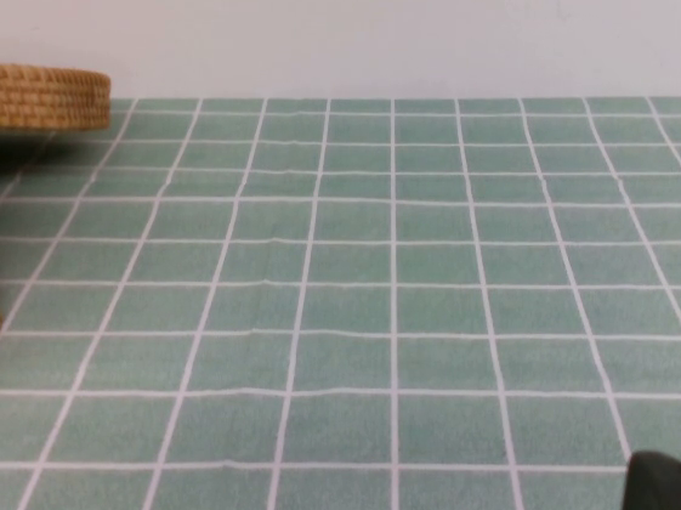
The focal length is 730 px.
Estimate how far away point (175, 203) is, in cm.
45.9
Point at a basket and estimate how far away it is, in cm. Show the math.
Location: (41, 97)
Opposite edges: (54, 129), (55, 68)
Span in pixels = √((55 - 54)² + (129 - 68)²) = 61 px
Real span ≈ 3.2 cm
Distance from the camera = focal length · real span / span in pixels = 730 · 3.2 / 61 = 38.3 cm
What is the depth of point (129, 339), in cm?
35.9
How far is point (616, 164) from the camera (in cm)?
51.8
